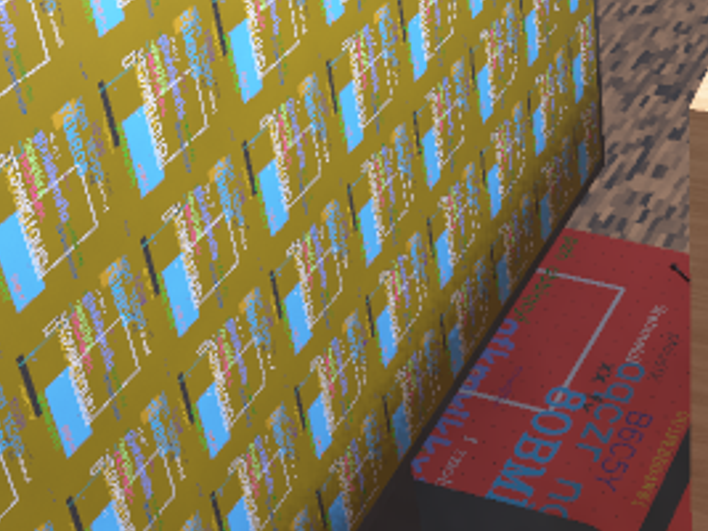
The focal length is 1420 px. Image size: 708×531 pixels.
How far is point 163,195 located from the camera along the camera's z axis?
53.5 cm

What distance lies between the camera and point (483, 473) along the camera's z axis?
956mm

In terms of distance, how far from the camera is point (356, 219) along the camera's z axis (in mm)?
667

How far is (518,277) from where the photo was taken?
2.837ft

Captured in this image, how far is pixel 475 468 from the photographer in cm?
96.1
